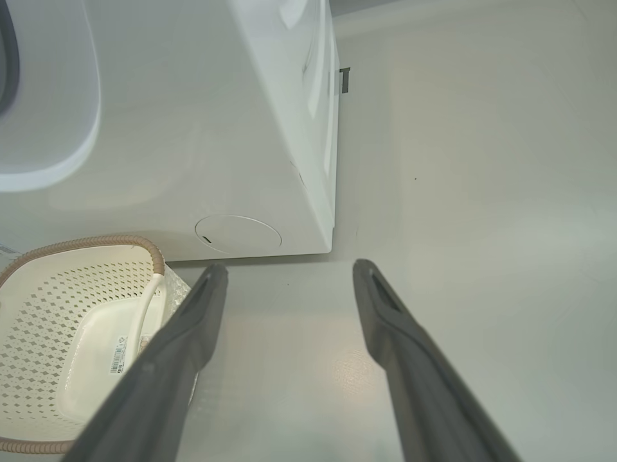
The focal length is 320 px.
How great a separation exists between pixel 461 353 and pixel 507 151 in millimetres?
275

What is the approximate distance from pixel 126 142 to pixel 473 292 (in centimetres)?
35.9

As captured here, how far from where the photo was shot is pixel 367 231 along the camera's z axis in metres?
0.407

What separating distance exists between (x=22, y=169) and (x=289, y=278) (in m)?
0.312

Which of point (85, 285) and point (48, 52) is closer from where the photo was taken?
point (48, 52)

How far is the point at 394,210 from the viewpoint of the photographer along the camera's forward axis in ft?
1.360

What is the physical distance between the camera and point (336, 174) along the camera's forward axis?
0.437 meters

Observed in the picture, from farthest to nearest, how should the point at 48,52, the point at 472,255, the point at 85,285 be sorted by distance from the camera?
the point at 85,285, the point at 472,255, the point at 48,52

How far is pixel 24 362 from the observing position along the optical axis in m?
0.376

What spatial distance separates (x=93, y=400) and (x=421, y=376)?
1.560ft

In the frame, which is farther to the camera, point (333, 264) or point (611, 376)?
point (333, 264)

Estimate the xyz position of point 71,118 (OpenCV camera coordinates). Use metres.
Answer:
(-0.196, -0.093, 0.241)

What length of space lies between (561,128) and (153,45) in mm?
488

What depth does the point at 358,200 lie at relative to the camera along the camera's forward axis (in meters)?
0.438

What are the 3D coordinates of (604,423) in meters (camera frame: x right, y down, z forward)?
(0.240, 0.157, 0.253)

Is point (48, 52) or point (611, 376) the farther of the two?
point (611, 376)

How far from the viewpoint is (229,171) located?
0.844 feet

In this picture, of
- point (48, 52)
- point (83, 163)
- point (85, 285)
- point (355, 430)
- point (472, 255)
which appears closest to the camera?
point (48, 52)

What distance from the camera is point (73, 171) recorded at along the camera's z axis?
0.270 m

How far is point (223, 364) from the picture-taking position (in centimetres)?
36.5

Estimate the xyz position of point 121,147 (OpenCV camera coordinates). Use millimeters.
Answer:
(-151, -67, 241)

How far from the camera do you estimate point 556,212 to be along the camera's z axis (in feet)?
1.193

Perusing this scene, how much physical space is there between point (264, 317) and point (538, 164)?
391mm
